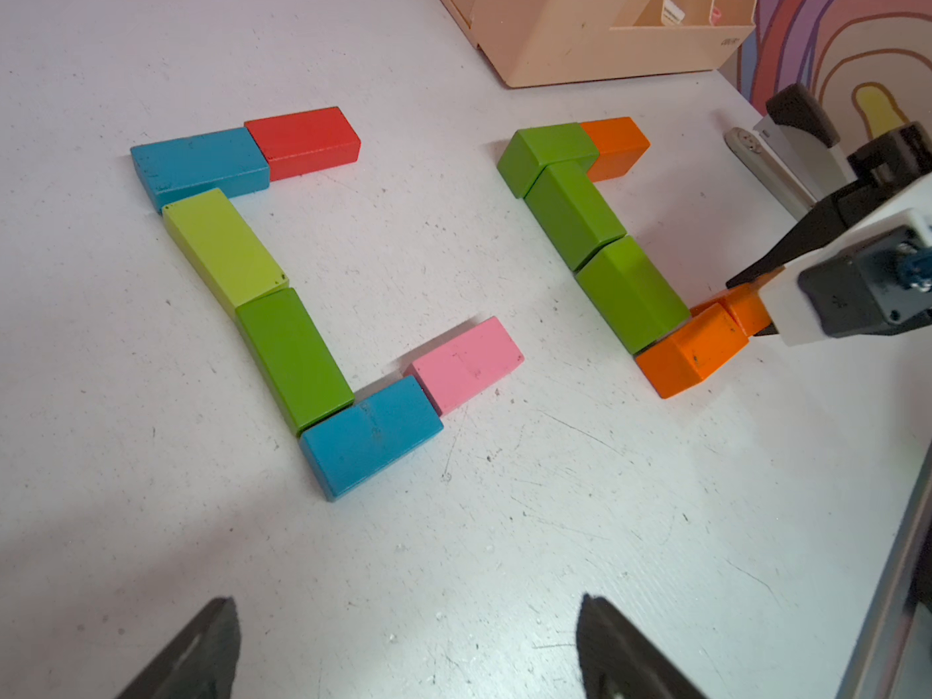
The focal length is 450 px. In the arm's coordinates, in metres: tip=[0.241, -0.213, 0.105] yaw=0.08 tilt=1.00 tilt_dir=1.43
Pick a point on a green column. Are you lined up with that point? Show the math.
Green column: at (603, 255)
Spot straight below the gripper: (330, 625)
Offset right in the image ~ 0.151 m
Offset up in the image ~ 0.190 m
Image right, in the arm's axes = (cos(yaw), sin(yaw)) = (cos(0.08), sin(0.08)) = (0.997, 0.080)
Image up, in the arm's axes = (-sin(yaw), cos(yaw)) = (-0.080, 0.997)
Move = offset right * image right + offset up * image up = 0.151 * (0.997, 0.080) + 0.190 * (-0.080, 0.997) = (0.135, 0.202) m
Goal = tip + move = (0.241, -0.213) + (0.135, 0.202) = (0.376, -0.011) m
Distance to move = sqrt(0.135**2 + 0.202**2) = 0.243 m
Lined up (within 0.02 m)? 0.243 >= 0.02, so no
